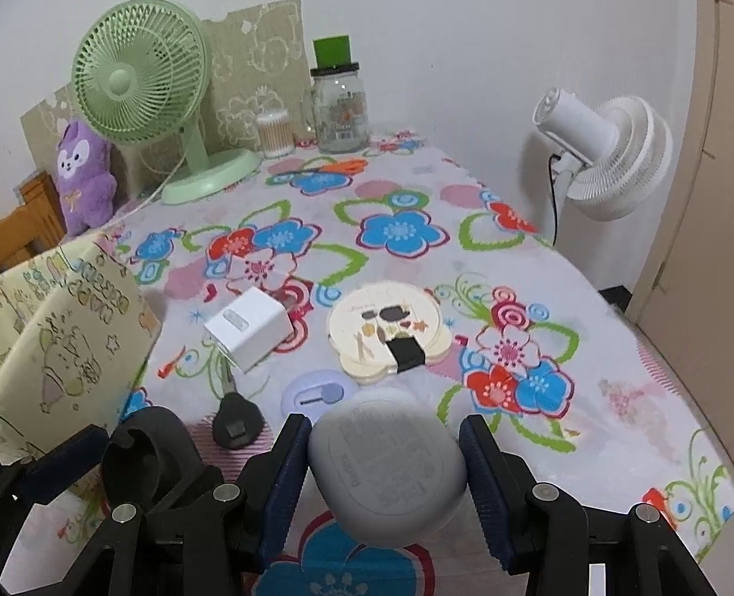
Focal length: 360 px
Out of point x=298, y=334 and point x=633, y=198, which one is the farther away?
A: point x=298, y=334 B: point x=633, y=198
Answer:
B
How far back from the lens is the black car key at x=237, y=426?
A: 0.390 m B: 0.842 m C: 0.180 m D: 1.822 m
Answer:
C
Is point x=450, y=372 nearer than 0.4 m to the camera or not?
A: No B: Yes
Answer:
B
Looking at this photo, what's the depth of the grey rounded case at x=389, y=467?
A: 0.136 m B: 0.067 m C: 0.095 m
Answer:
C
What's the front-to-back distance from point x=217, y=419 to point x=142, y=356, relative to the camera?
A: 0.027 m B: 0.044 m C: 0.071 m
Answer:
B
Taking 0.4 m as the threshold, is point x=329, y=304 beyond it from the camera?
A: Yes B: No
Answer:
B
